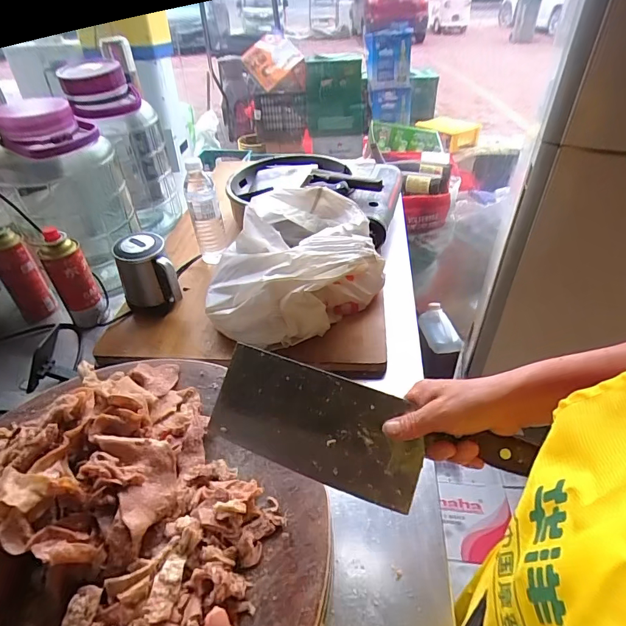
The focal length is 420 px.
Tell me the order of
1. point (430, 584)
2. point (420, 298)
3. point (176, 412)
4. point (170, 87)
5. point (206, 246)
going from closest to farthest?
point (430, 584) → point (176, 412) → point (206, 246) → point (170, 87) → point (420, 298)

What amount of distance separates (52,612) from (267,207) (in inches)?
25.55

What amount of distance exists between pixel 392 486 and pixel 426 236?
1348mm

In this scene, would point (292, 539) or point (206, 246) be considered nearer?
point (292, 539)

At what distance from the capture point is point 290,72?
2299mm

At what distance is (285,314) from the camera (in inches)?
25.67

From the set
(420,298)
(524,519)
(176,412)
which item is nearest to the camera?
(524,519)

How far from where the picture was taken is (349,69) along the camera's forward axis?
1.648 m

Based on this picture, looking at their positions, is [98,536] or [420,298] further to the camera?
[420,298]

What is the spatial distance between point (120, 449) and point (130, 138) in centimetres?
73.0

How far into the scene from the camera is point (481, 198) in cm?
212.9

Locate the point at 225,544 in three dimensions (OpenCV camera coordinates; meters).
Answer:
(-0.084, 0.220, 0.397)

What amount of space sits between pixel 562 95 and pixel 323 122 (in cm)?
82.0

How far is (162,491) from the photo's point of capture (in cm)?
41.7

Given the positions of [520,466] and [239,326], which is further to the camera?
[239,326]

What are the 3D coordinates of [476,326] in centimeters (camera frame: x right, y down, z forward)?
(67.8, 5.4, 173.0)

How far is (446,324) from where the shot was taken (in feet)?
5.298

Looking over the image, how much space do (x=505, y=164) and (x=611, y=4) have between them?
89.0 cm

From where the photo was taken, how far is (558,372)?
35.2 centimetres

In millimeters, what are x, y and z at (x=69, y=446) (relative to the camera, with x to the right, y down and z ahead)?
(-249, 136, 427)

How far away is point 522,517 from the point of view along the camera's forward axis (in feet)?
0.800

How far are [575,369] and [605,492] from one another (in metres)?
0.181

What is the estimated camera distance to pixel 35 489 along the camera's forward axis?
365 mm
